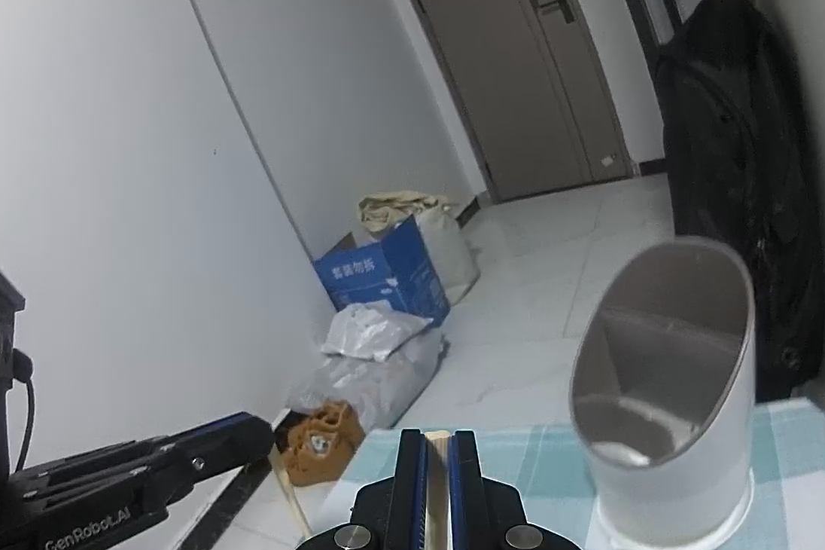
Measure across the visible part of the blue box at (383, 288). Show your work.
Physical size ~ 34.6 cm
Edge pixels: (338, 309), (433, 267)
Size in pixels = sqrt((433 - 338)**2 + (309 - 267)**2) = 104 px
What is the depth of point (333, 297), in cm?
153.2
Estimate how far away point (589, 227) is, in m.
1.855
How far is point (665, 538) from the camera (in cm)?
24.0
